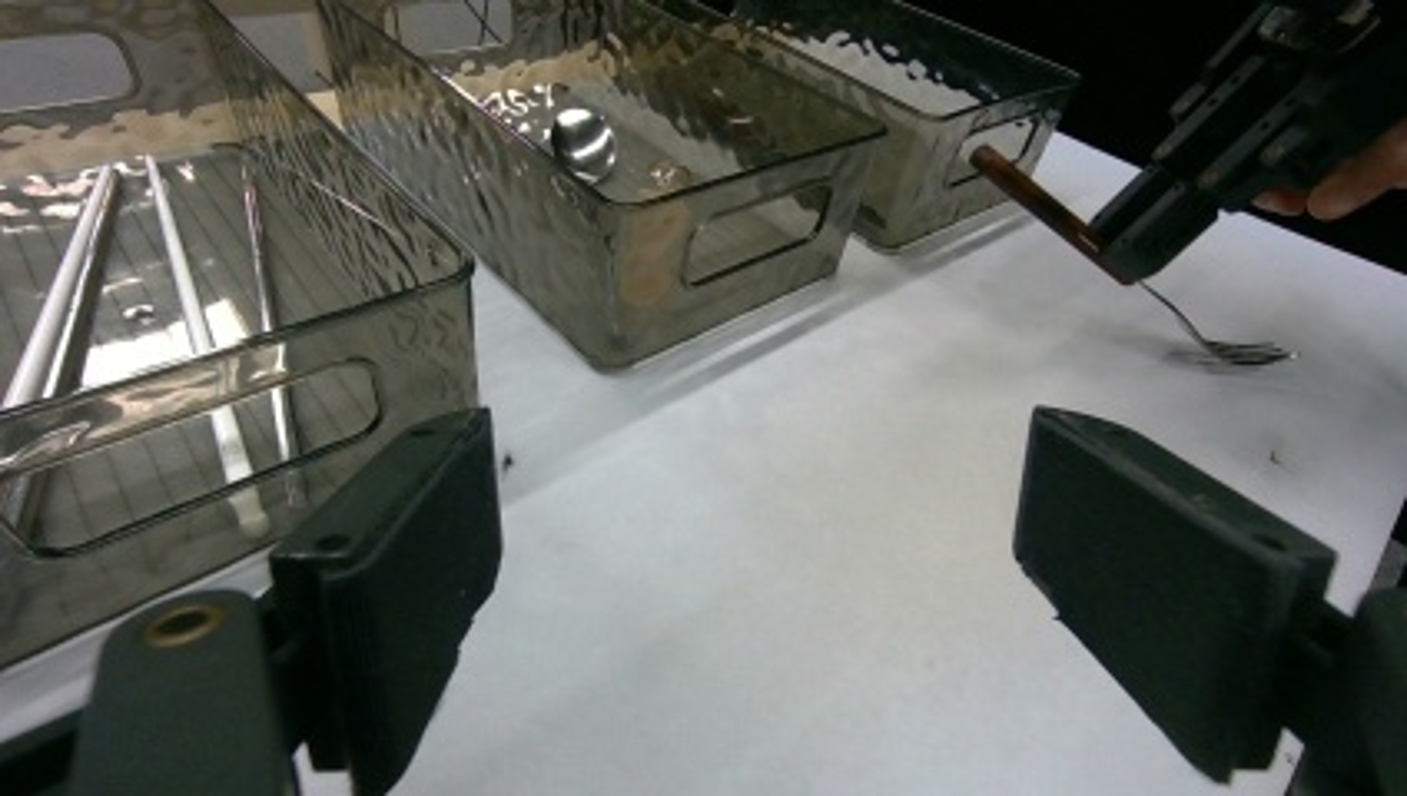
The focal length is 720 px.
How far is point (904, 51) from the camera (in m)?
0.495
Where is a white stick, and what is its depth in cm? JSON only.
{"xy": [230, 459], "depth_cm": 22.7}
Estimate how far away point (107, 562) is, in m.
0.179
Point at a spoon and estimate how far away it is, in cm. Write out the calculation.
Position in the image: (582, 137)
Edge pixels: (552, 144), (615, 144)
Size in the image = 615 − 552 = 63 px
True size ≈ 3.4 cm
Depth = focal length × true size ÷ size in the image = 720 × 3.4 ÷ 63 = 38.9 cm
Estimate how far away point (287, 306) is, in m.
0.289
